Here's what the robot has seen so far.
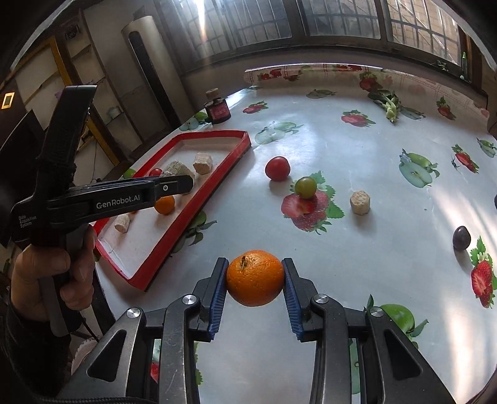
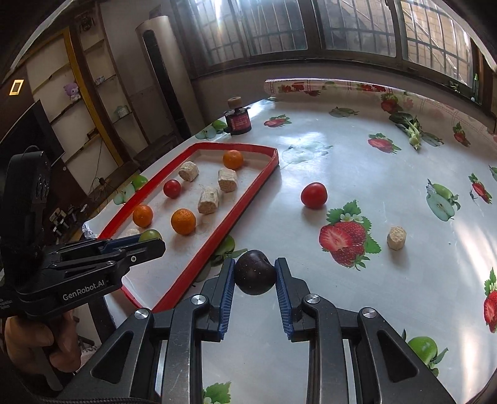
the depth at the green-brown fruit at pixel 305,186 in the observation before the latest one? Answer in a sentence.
It's 215 millimetres away.

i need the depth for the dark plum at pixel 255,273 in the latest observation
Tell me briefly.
106 millimetres or so.

